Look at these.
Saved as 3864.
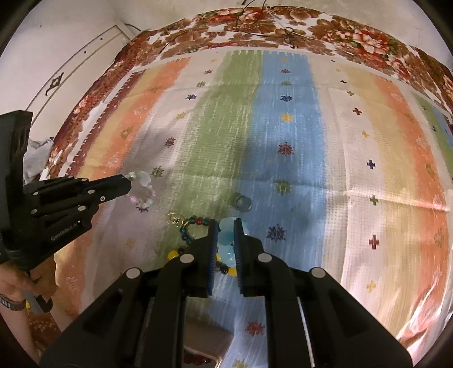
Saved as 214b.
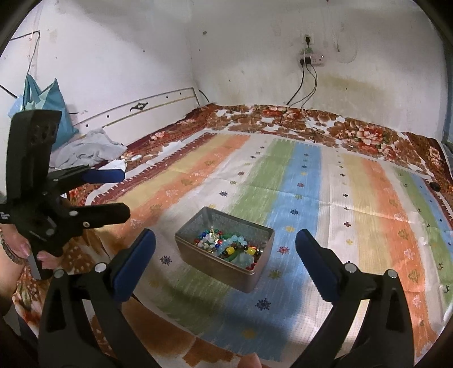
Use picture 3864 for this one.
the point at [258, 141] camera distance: 248 millimetres
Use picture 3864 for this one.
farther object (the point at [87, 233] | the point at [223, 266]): the point at [87, 233]
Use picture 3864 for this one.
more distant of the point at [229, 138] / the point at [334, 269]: the point at [229, 138]
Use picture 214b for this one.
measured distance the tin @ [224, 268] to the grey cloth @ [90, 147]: 817 millimetres
